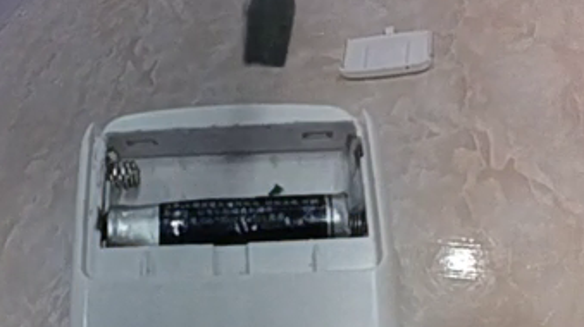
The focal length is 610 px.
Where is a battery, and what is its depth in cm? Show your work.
Pixel: (221, 221)
Edge pixels: (102, 227), (363, 214)
Apparent size = sqrt((363 - 102)**2 + (227 - 214)**2) = 261 px
True size ~ 4.5 cm
Distance from the camera = focal length * true size / apparent size = 610 * 4.5 / 261 = 10.5 cm
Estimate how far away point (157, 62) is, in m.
0.409
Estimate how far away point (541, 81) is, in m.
0.263
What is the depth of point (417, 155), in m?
0.270
